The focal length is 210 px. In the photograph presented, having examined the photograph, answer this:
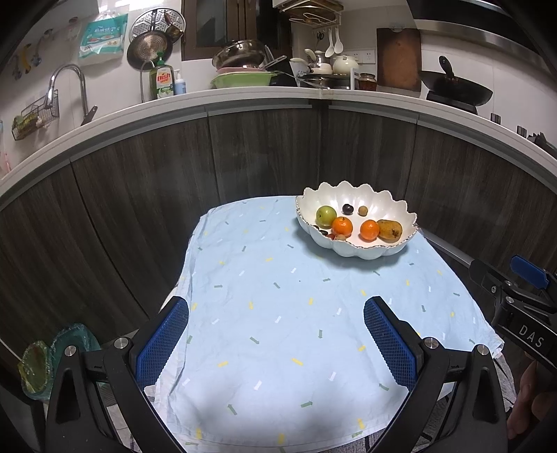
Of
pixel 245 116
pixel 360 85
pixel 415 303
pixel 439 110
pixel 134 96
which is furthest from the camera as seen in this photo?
pixel 360 85

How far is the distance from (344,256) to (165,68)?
3.363ft

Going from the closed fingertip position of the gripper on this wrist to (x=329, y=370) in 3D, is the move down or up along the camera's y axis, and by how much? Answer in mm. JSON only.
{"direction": "down", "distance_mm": 140}

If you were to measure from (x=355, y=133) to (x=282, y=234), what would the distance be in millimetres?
460

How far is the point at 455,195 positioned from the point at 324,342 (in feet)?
1.743

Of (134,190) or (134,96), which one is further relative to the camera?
(134,96)

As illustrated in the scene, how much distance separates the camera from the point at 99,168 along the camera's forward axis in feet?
1.254

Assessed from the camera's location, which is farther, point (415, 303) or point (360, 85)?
point (360, 85)

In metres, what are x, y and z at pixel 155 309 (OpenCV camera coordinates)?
(-0.452, 0.274, 0.677)

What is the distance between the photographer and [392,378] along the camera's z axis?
207 millimetres

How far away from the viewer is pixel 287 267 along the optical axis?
403 millimetres

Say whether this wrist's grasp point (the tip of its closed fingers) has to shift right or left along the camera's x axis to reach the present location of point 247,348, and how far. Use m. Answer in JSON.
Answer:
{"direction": "left", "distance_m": 0.040}

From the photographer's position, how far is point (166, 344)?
0.078m

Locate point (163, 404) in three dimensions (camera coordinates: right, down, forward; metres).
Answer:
(-0.138, 0.205, 0.174)

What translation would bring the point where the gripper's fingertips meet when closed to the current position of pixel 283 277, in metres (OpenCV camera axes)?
(0.014, 0.039, 0.252)

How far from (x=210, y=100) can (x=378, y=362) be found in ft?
2.167

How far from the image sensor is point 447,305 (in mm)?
282

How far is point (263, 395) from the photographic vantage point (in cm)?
21.0

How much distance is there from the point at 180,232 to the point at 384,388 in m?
0.644

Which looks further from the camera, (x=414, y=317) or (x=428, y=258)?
(x=428, y=258)

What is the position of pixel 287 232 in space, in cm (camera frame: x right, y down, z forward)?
(2.5, -0.8, 49.3)

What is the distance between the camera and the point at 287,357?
0.255 metres

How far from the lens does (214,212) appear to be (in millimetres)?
571

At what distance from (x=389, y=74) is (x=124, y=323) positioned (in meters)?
1.702

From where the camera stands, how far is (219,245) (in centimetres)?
45.4

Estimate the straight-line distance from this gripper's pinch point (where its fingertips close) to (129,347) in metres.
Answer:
0.091

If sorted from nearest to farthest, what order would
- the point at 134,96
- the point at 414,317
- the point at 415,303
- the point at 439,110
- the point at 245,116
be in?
the point at 414,317 → the point at 415,303 → the point at 439,110 → the point at 245,116 → the point at 134,96
